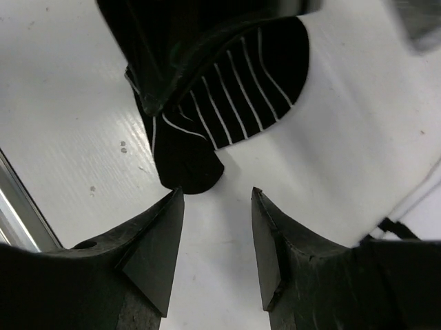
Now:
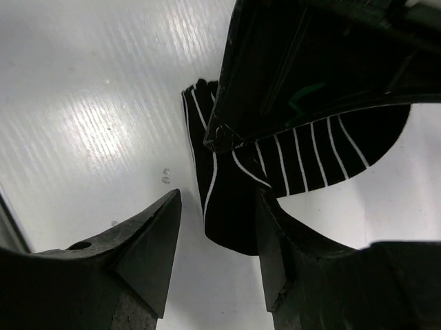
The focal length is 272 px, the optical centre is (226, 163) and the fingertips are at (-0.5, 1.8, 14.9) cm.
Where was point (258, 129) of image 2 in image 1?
[163, 92]
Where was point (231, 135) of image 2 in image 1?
[153, 100]
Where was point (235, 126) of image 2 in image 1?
[153, 93]
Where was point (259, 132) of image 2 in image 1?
[165, 92]
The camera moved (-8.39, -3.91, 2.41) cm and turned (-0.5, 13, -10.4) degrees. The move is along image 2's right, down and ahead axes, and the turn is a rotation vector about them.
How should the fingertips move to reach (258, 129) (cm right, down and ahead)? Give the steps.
In image 1: (163, 92)
Lens distortion: small
Without the rotation = (163, 92) rotated by (0.5, -13, 10.4) degrees = (109, 67)
Disparity in x = 109 - 258 = -149 px
Pixels from centre = 109 - 226 = -117 px
Depth = (focal length · move right - pixels from centre · move ahead) / disparity = (272 · (-8.39) - (-117) · 2.41) / (-149) = (-2282.08 - (-281.97)) / (-149) = -2000.11 / (-149) = 13.4 cm
Right of the camera = (x - centre x) · depth / focal length = (258 - 226) · 13.4 / 272 = 1.6 cm
Down from the camera = (y - centre y) · depth / focal length = (129 - 163) · 13.4 / 272 = -1.7 cm
Offset = (right, down, depth) - fingertips = (1.6, -1.7, 13.4) - (-0.5, 1.8, 14.9) = (2.1, -3.5, -1.5) cm
Would the fingertips close on that exact spot? no
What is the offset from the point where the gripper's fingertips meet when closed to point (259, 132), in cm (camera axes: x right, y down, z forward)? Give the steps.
In image 1: (165, 92)
Lens distortion: small
Without the rotation = (165, 92) rotated by (0.5, -13, 10.4) degrees = (111, 67)
Disparity in x = 111 - 259 = -148 px
Pixels from centre = 111 - 226 = -115 px
Depth = (focal length · move right - pixels from centre · move ahead) / disparity = (272 · (-8.39) - (-115) · 2.41) / (-148) = (-2282.08 - (-277.15)) / (-148) = -2004.93 / (-148) = 13.5 cm
Right of the camera = (x - centre x) · depth / focal length = (259 - 226) · 13.5 / 272 = 1.6 cm
Down from the camera = (y - centre y) · depth / focal length = (132 - 163) · 13.5 / 272 = -1.5 cm
Offset = (right, down, depth) - fingertips = (1.6, -1.5, 13.5) - (-0.5, 1.8, 14.9) = (2.1, -3.3, -1.4) cm
Would the fingertips close on that exact spot? no
